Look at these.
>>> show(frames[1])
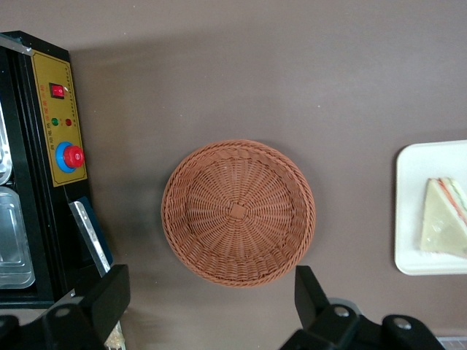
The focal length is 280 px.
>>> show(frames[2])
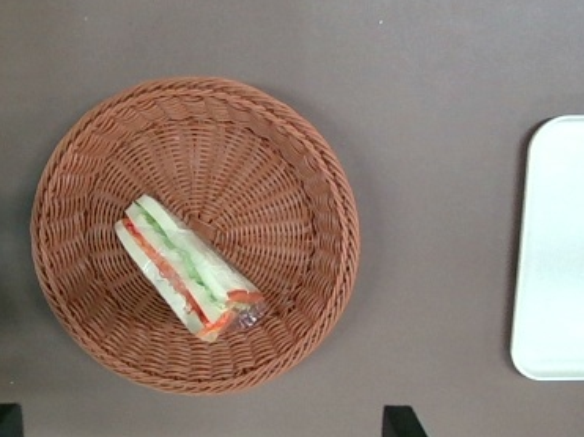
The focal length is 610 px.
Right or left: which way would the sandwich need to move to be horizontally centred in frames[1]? Left
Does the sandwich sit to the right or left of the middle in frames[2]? Left
